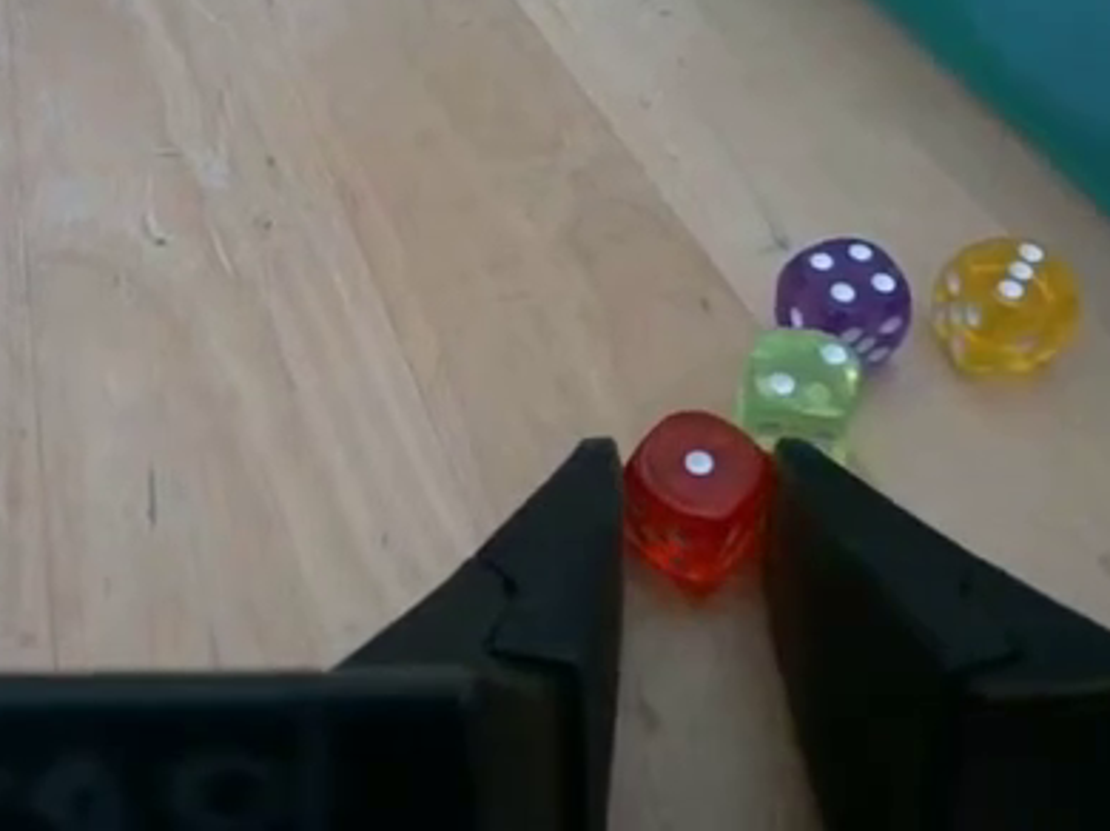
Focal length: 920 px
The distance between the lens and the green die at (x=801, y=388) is 0.11 m.
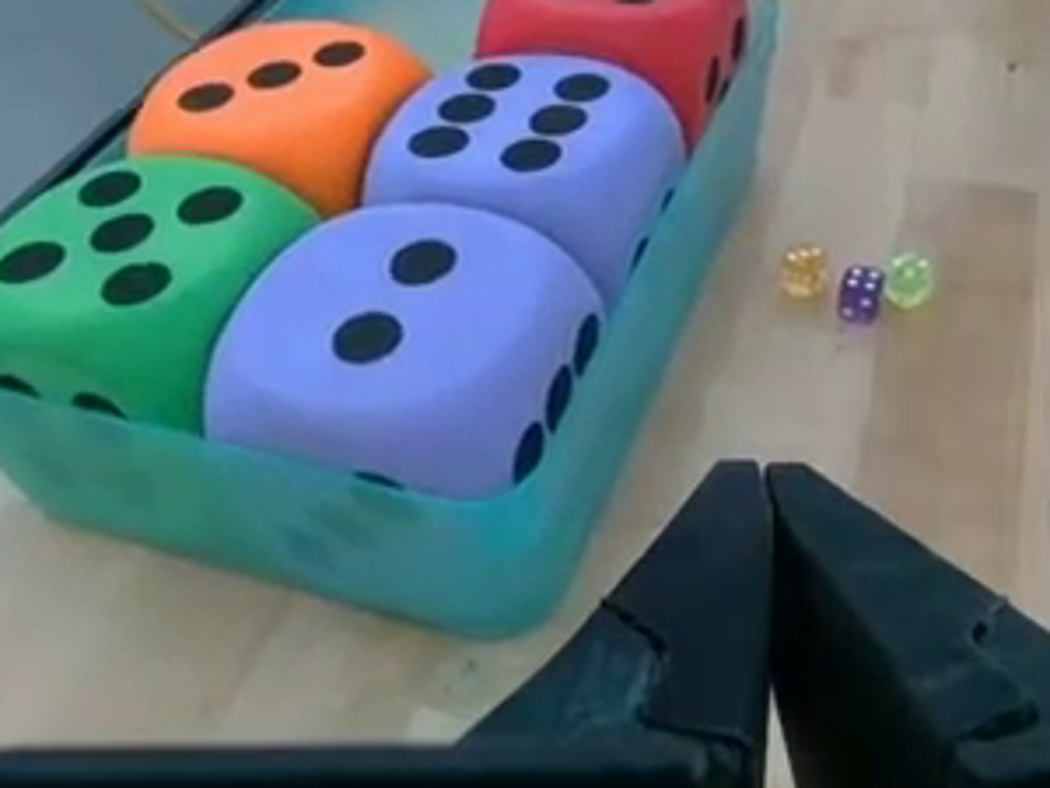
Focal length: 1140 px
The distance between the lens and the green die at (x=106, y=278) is 0.28 m.
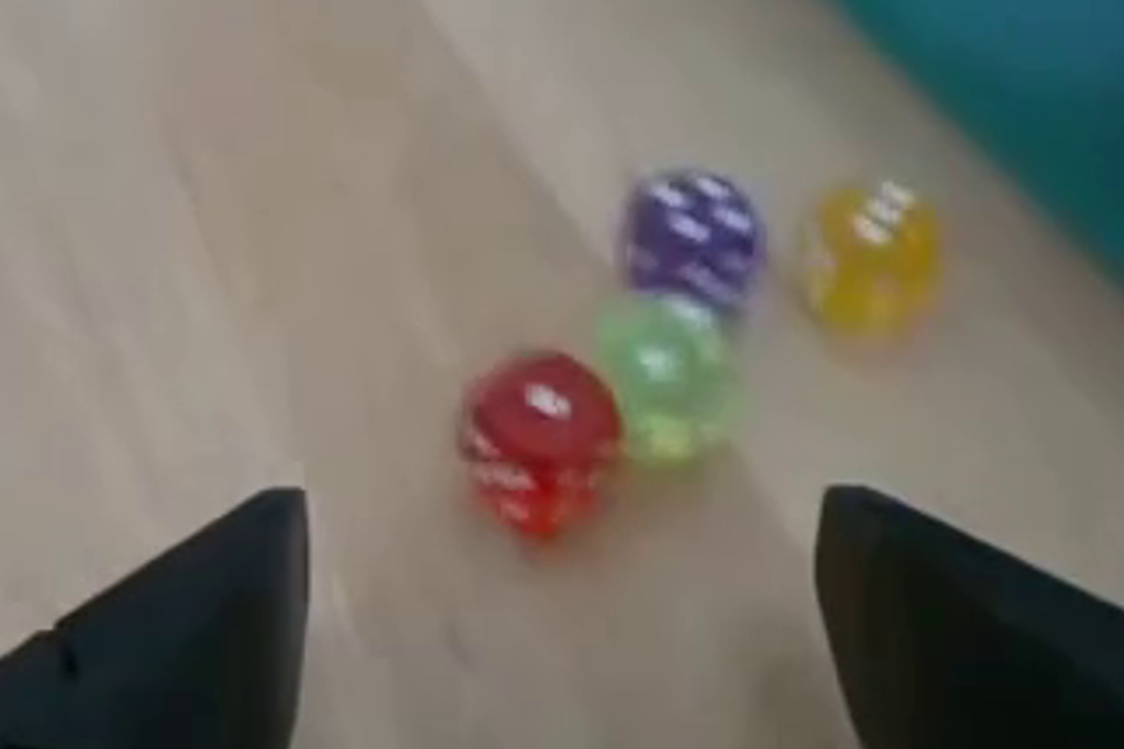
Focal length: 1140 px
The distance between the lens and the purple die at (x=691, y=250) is 0.14 m.
